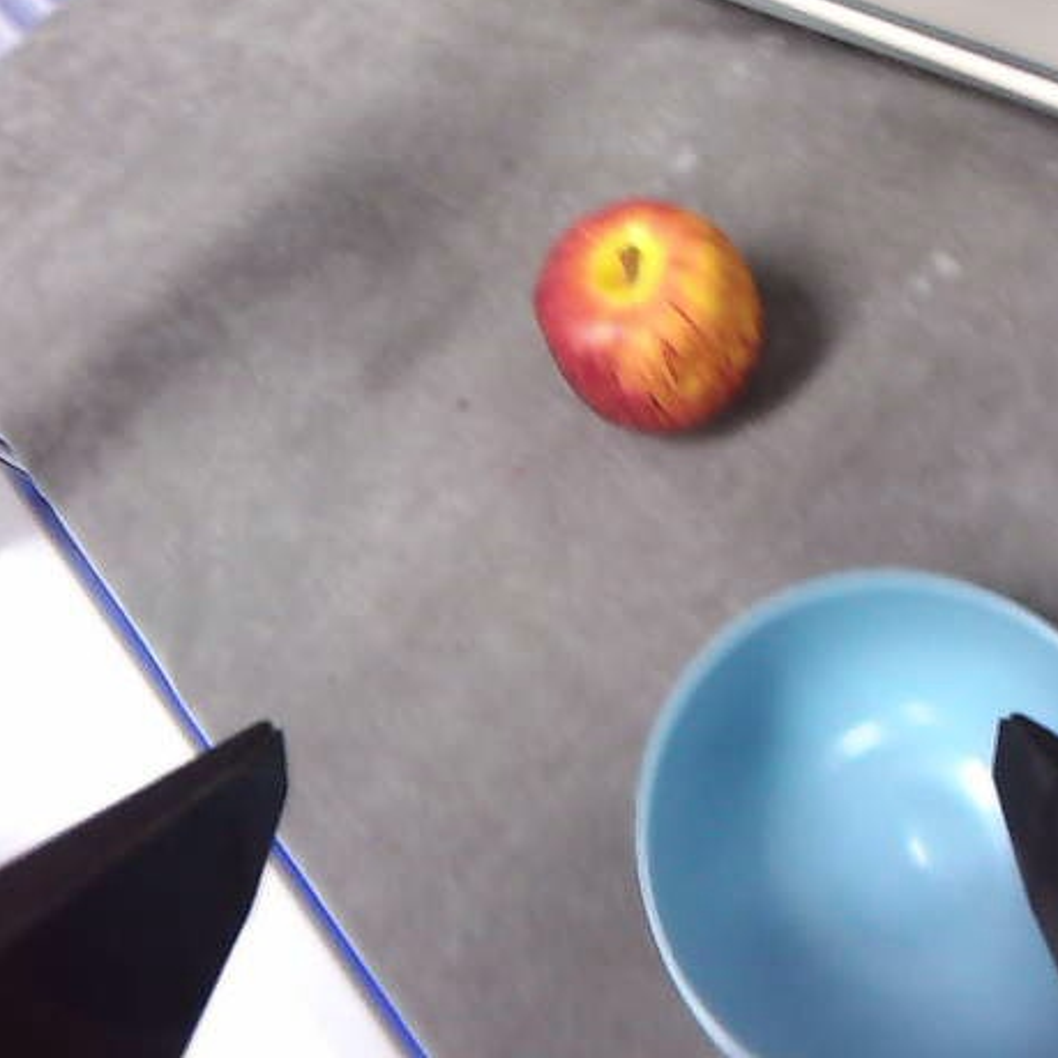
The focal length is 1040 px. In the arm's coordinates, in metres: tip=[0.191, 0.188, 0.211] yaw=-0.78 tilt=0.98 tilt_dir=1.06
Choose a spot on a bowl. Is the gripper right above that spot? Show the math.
Bowl: at (835, 897)
Where the gripper would land: (895, 975)
Error right in the picture ≈ -0.014 m
Error up in the picture ≈ 0.020 m
Picture right, in the arm's axes = (cos(yaw), sin(yaw)) = (cos(-0.78), sin(-0.78)) = (0.711, -0.703)
Picture up, in the arm's axes = (-sin(yaw), cos(yaw)) = (0.703, 0.711)
Move = error right × picture right + error up × picture up = -0.014 × (0.711, -0.703) + 0.020 × (0.703, 0.711) = (0.004, 0.024) m
Target = tip + move = (0.191, 0.188) + (0.004, 0.024) = (0.195, 0.212) m
Distance to move = √(0.004² + 0.024²) = 0.024 m
Lined up (within 0.02 m)? 0.024 ≥ 0.02, so no
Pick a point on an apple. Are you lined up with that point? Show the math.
Apple: at (646, 291)
Where the gripper would land: (895, 975)
Error right in the picture ≈ -0.044 m
Error up in the picture ≈ 0.189 m
Picture right, in the arm's axes = (cos(yaw), sin(yaw)) = (cos(-0.78), sin(-0.78)) = (0.711, -0.703)
Picture up, in the arm's axes = (-sin(yaw), cos(yaw)) = (0.703, 0.711)
Move = error right × picture right + error up × picture up = -0.044 × (0.711, -0.703) + 0.189 × (0.703, 0.711) = (0.102, 0.165) m
Target = tip + move = (0.191, 0.188) + (0.102, 0.165) = (0.293, 0.353) m
Distance to move = √(0.102² + 0.165²) = 0.194 m
Lined up (within 0.02 m)? 0.194 ≥ 0.02, so no
